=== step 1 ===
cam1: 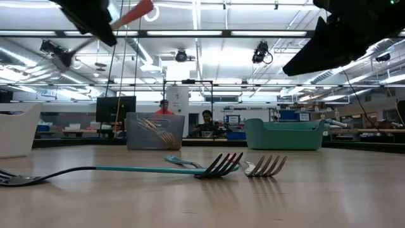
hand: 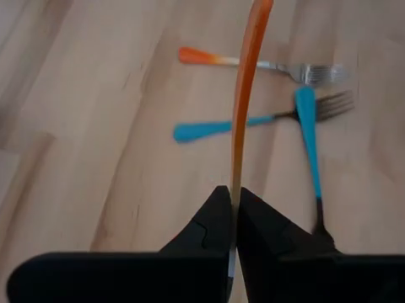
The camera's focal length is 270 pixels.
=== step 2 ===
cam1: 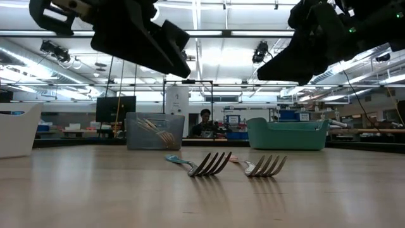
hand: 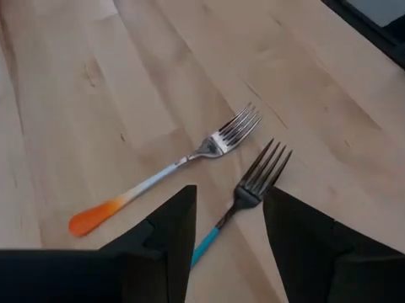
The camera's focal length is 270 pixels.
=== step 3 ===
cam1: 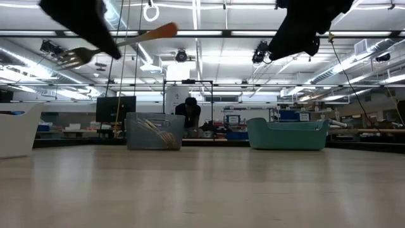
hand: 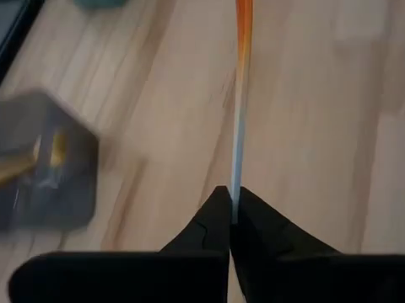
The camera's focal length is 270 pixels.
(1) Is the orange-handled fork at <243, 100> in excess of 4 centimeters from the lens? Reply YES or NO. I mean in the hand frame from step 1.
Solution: YES.
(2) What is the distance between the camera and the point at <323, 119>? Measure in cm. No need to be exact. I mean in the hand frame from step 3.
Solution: 25
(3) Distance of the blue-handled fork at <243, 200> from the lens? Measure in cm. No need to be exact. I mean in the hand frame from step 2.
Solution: 20
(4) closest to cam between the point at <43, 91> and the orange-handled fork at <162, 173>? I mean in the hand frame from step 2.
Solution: orange-handled fork at <162, 173>
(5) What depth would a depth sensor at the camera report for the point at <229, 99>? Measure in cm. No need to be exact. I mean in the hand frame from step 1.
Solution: 28
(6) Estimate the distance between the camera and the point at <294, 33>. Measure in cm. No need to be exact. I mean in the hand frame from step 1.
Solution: 30
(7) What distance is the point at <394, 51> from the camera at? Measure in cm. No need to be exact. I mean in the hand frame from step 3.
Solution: 25
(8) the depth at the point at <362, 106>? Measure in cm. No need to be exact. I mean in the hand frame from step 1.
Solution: 27
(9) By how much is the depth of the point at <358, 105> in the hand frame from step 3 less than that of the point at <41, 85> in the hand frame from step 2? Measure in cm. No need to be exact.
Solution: 5
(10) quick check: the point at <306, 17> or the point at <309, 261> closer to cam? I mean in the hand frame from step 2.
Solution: point at <309, 261>
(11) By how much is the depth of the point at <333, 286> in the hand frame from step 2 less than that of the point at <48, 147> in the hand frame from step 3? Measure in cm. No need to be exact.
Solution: 20
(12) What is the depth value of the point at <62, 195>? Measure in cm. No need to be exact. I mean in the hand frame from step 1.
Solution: 25
